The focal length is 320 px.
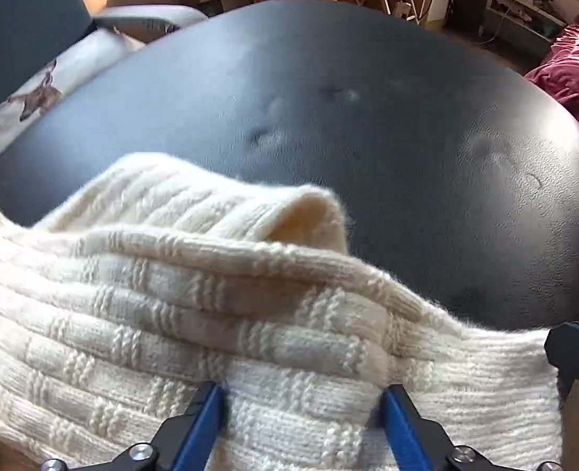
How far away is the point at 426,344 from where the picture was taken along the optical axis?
0.408 feet

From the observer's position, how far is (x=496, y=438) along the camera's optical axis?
10.2 centimetres

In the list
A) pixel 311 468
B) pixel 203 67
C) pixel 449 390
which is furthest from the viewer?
pixel 203 67

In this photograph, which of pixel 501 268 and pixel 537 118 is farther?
pixel 537 118

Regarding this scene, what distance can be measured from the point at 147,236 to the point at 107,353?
53mm

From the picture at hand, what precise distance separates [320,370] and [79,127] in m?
0.362

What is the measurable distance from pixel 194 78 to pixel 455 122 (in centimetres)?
26.3

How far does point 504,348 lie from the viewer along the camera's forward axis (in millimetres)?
123

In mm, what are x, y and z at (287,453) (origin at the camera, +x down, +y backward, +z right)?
(71, -90, -1)

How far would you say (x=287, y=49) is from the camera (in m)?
0.338

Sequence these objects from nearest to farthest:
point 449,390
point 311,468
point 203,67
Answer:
point 311,468 < point 449,390 < point 203,67

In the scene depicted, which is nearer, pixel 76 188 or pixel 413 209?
pixel 413 209

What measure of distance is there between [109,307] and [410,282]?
149mm

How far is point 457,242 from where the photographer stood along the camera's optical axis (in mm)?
177

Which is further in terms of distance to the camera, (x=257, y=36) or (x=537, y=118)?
(x=257, y=36)

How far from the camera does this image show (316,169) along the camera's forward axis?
0.703 ft

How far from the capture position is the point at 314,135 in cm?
23.7

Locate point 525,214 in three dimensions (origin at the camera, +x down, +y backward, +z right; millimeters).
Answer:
(-24, -189, 167)

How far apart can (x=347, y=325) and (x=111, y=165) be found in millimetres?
242

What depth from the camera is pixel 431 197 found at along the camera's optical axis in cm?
19.7

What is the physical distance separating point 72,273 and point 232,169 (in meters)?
0.125

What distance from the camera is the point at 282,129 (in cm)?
24.4

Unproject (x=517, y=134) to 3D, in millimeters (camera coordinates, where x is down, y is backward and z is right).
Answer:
(-108, -243, 210)
